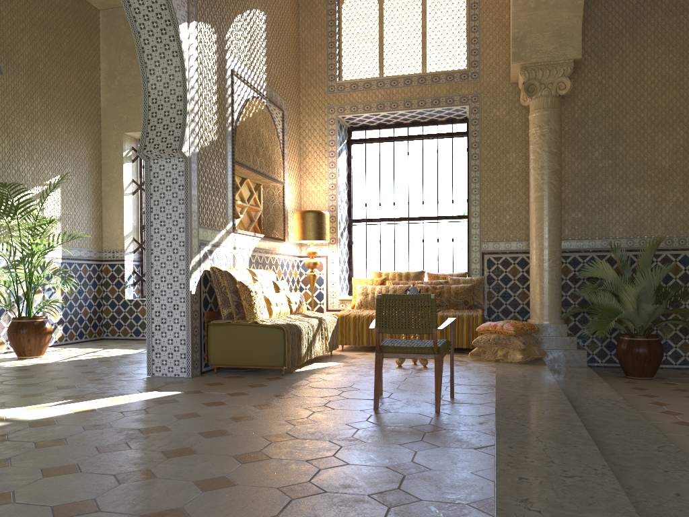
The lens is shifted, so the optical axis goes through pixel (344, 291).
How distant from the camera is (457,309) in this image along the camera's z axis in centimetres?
1160

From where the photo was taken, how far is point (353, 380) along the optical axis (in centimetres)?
816

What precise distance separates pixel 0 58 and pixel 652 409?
42.1 ft

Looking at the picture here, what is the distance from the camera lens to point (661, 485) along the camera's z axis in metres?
4.38

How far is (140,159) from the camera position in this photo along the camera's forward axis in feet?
48.8

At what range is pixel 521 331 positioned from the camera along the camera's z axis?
32.3 ft

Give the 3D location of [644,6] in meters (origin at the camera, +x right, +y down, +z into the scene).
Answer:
(5.77, -5.48, 11.44)

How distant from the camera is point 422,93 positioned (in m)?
12.5

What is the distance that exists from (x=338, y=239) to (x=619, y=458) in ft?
28.6

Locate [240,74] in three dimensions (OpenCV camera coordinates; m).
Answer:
(-1.77, -3.69, 10.12)

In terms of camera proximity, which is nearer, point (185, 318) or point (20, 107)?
point (185, 318)

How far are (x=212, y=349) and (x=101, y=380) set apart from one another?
5.13ft

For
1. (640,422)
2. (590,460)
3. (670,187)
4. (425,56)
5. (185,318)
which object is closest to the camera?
(590,460)

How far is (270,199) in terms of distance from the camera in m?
11.9

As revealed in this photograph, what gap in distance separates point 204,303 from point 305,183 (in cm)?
517

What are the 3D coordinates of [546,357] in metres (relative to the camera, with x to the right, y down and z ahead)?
(3.64, 1.19, 10.75)

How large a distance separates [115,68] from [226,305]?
8600 millimetres

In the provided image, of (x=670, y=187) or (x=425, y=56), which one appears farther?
(x=425, y=56)

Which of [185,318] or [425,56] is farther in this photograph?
[425,56]

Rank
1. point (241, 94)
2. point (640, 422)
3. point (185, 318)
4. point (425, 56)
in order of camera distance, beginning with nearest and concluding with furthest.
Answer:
point (640, 422), point (185, 318), point (241, 94), point (425, 56)

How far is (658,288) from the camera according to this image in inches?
451

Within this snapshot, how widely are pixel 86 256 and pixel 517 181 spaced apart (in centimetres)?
980

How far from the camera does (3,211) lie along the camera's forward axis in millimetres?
10604
